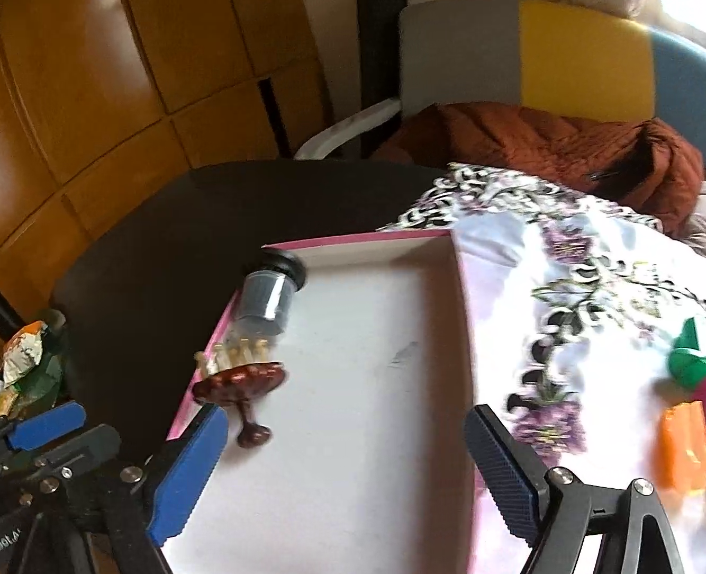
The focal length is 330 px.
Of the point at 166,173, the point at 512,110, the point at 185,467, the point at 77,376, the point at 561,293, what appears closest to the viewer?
the point at 185,467

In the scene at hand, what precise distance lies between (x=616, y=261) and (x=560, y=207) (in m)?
0.10

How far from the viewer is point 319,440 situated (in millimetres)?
189

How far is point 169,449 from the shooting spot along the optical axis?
0.242 ft

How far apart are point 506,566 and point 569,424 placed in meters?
0.10

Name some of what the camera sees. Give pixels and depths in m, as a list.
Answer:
- jar [265,299]: 0.246 m
- massager [241,384]: 0.176 m
- tray [347,474]: 0.169 m

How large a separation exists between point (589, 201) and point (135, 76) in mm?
1074

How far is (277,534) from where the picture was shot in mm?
145

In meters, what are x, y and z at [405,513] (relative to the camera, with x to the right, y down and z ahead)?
(0.030, 0.123, 0.145)

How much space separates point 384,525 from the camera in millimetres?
143

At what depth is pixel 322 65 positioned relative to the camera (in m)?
1.22

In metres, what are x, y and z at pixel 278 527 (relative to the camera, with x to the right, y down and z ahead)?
(-0.043, 0.140, 0.149)

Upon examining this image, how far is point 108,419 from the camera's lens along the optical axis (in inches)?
9.12

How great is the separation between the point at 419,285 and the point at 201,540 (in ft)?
0.84

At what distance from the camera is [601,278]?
0.24 m

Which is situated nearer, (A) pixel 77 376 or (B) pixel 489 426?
(B) pixel 489 426

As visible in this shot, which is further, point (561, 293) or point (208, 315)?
point (208, 315)

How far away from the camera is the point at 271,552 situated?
0.449 feet
